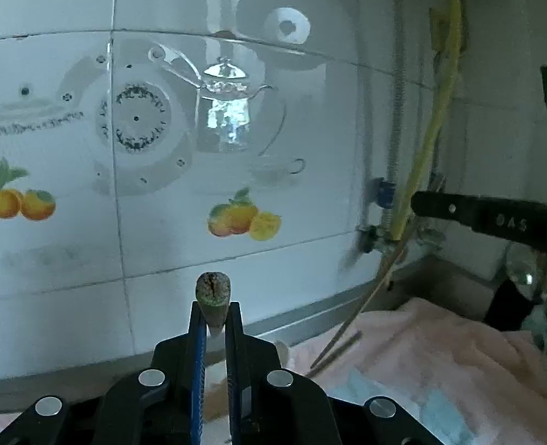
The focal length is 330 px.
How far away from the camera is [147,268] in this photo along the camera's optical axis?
0.337 metres

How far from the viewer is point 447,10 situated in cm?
53.3

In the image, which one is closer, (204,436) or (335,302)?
(204,436)

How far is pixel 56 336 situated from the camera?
293mm

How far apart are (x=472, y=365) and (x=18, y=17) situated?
2.619 ft

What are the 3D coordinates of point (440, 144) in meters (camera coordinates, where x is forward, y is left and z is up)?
(0.554, -0.314, 0.141)

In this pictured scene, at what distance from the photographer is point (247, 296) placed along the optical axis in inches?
17.10

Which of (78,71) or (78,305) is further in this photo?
(78,305)

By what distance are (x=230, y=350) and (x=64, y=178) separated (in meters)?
0.256

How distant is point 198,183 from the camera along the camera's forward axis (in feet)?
1.128

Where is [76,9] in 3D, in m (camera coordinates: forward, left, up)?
(0.216, 0.167, 0.196)

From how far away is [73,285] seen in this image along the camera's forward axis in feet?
0.957

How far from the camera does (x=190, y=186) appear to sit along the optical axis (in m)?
0.340

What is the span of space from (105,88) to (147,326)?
268 millimetres

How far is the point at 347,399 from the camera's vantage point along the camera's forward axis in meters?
0.463

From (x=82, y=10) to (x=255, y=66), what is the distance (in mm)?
194
